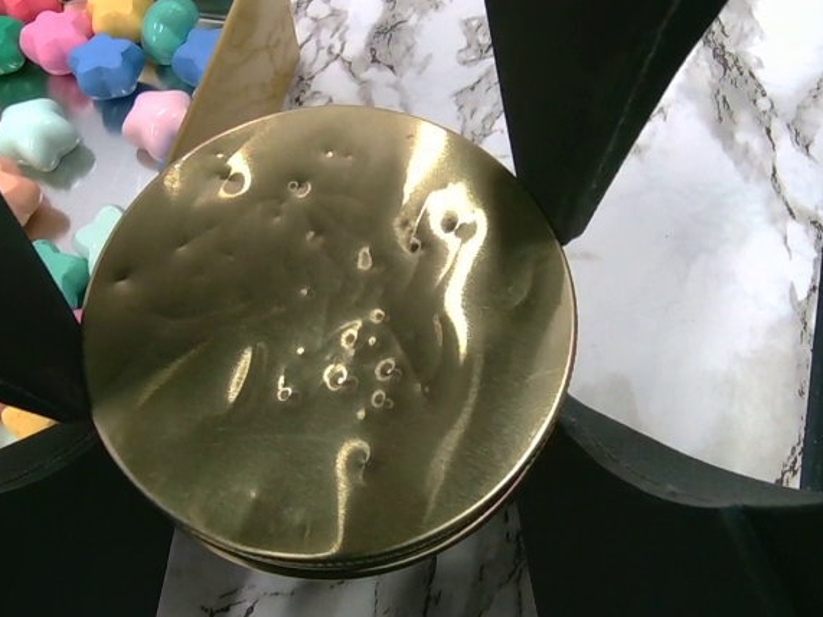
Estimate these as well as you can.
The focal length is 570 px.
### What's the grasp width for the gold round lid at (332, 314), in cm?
7.8 cm

